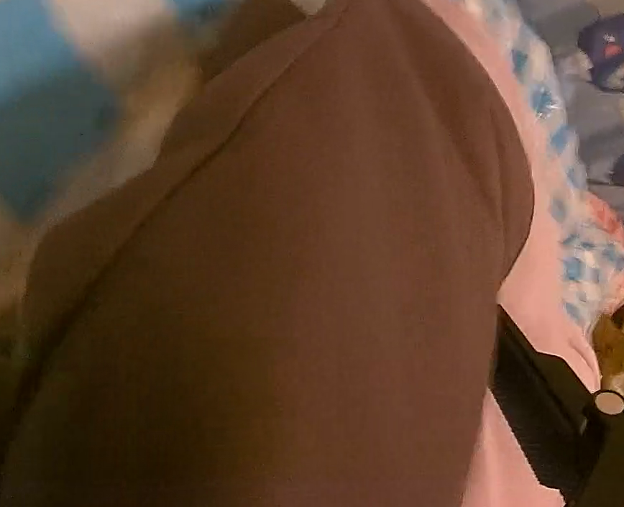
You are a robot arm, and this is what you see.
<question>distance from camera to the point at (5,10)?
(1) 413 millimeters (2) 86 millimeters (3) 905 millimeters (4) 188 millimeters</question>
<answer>2</answer>
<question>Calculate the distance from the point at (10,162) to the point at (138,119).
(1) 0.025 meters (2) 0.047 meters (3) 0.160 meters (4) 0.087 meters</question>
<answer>2</answer>
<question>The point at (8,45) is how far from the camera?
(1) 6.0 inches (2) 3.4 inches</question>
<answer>2</answer>
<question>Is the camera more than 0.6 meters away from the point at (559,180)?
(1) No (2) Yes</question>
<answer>2</answer>
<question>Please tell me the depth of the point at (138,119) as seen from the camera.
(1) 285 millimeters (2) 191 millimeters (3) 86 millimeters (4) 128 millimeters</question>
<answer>4</answer>
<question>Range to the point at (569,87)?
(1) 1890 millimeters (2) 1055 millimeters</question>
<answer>2</answer>
